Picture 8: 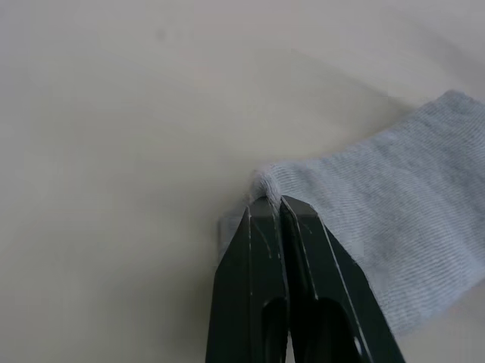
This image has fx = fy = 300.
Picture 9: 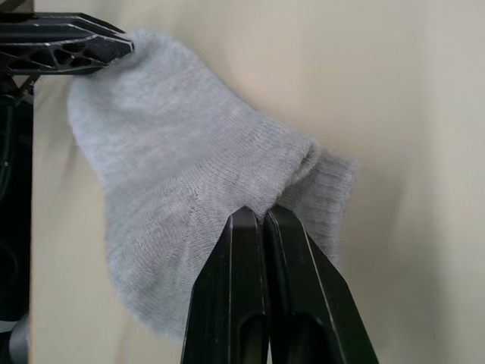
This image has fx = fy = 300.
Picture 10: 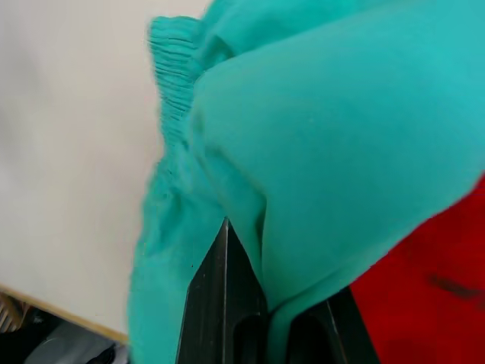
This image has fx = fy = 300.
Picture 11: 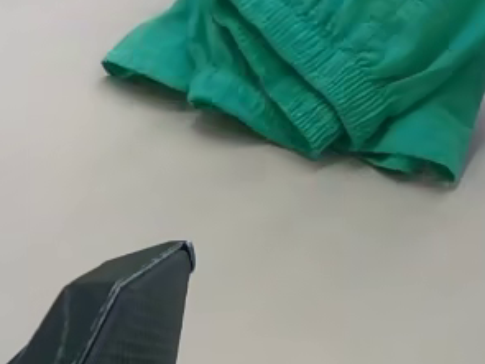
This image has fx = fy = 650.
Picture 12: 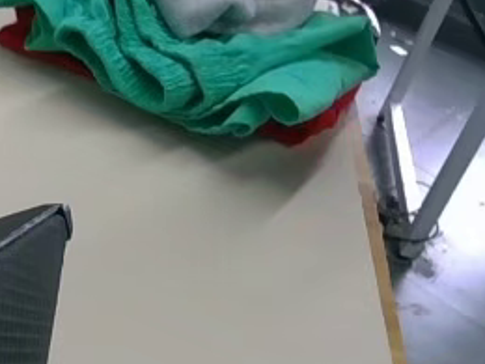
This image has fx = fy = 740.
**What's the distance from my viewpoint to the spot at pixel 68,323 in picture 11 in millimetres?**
approximately 71 mm

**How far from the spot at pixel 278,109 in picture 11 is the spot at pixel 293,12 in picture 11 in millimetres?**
approximately 55 mm

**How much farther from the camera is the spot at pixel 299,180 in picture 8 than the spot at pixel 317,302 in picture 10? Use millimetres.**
50 mm

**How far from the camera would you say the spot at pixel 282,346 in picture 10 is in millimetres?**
approximately 62 mm

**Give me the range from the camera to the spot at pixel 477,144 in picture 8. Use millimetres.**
approximately 131 mm

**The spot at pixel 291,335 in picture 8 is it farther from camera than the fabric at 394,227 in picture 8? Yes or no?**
no

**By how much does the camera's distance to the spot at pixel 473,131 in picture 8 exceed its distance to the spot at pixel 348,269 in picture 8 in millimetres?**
approximately 71 mm

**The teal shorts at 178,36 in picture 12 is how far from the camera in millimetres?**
approximately 463 mm

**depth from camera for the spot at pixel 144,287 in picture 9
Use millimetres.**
approximately 108 mm

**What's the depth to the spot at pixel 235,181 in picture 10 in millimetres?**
approximately 69 mm

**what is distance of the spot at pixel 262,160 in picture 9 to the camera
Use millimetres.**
approximately 101 mm

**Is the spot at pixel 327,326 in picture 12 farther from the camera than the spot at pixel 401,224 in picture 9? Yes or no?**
yes

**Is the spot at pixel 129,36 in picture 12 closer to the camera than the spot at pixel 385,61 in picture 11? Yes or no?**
no

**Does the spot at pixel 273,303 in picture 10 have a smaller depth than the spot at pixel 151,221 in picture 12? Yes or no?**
yes

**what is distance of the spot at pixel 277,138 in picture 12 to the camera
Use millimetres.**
approximately 463 mm

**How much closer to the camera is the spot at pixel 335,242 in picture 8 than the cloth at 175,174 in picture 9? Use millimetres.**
52 mm

